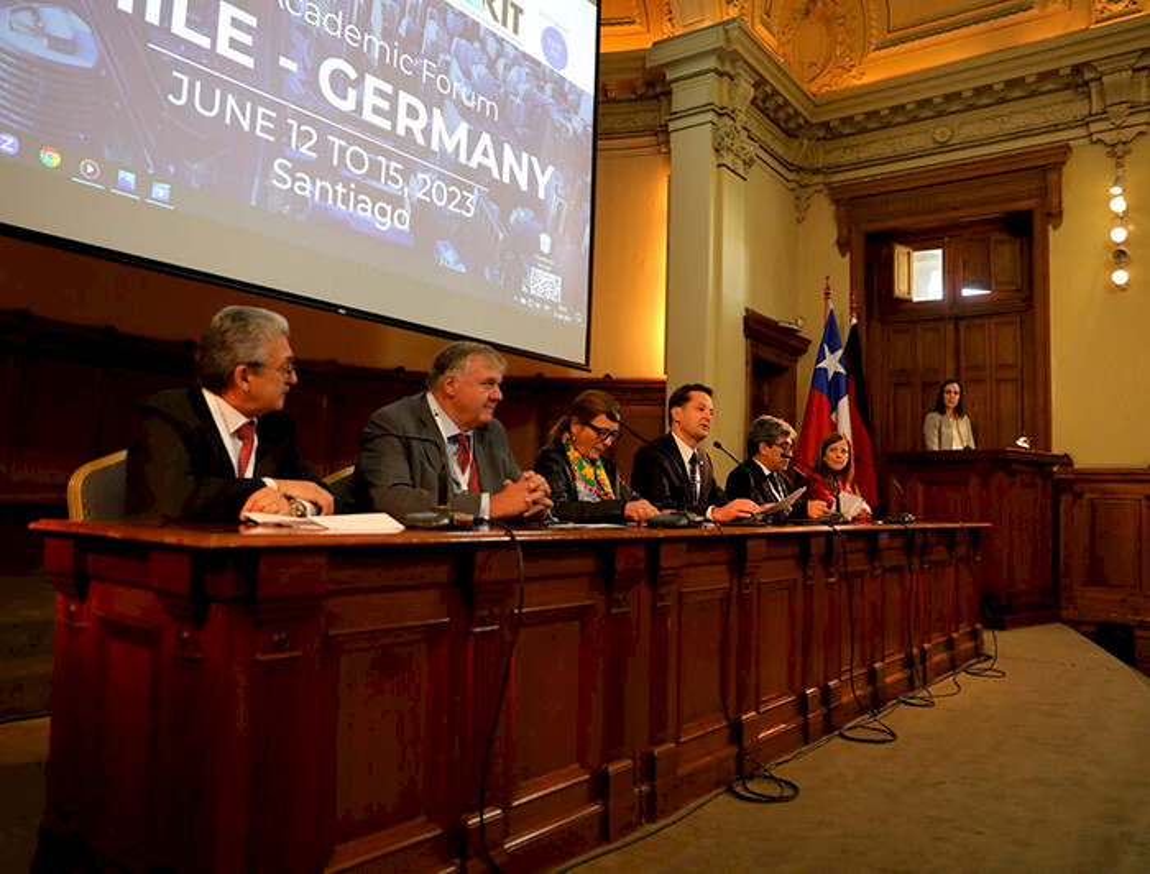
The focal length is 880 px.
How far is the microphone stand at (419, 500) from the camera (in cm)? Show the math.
Edges: (372, 441), (486, 517)
Actual span parallel to the image plane: about 27.4 cm
Span in the image = sqrt((486 - 372)^2 + (517 - 441)^2) = 137 px
Depth = focal length * actual span / span in the image = 880 * 27.4 / 137 = 176.0 cm
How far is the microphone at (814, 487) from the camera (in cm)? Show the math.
Edges: (796, 460), (796, 522)
Actual span parallel to the image plane: about 22.5 cm
Span in the image = 522 - 460 = 62 px
Depth = focal length * actual span / span in the image = 880 * 22.5 / 62 = 319.4 cm
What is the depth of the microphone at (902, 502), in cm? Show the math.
Edges: (896, 476), (890, 523)
Actual span parallel to the image plane: about 19.9 cm
Span in the image = sqrt((896 - 890)^2 + (523 - 476)^2) = 47 px
Depth = focal length * actual span / span in the image = 880 * 19.9 / 47 = 372.6 cm
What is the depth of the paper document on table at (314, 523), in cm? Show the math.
Edges: (245, 523), (402, 524)
Actual span parallel to the image plane: about 28.9 cm
Span in the image = sqrt((402 - 245)^2 + (524 - 523)^2) = 157 px
Depth = focal length * actual span / span in the image = 880 * 28.9 / 157 = 162.0 cm
